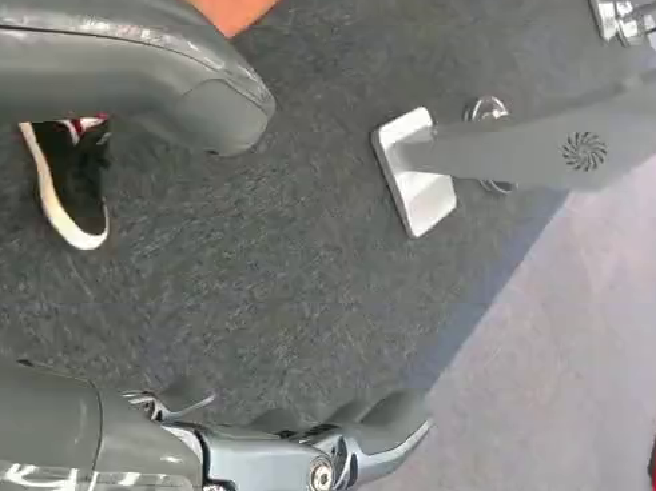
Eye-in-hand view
| sensor-to-point at 122,230 distance | 1.07 metres. |
| depth at the point at 293,6 | 1.54 metres. |
| range offset the point at 497,235 behind the point at 42,303 | 1.24 metres. |
| less depth (the point at 535,330 vs the point at 593,130) | The point at 593,130. |
| the point at 465,43 observed depth | 2.22 metres. |
| measured distance the point at 535,330 to the point at 293,6 | 1.50 metres. |
